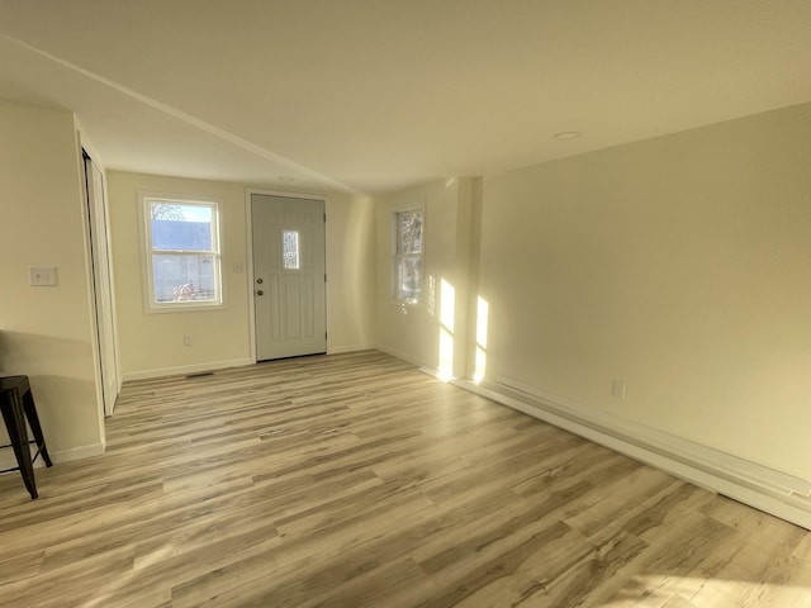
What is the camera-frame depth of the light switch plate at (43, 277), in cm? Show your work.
Edge pixels: (29, 276), (57, 276)
Actual size across the view ≈ 16.9 cm
Apparent size = 57 - 29 = 28 px
Focal length ≈ 380 px
Depth = focal length · actual size / apparent size = 380 · 16.9 / 28 = 229.4 cm
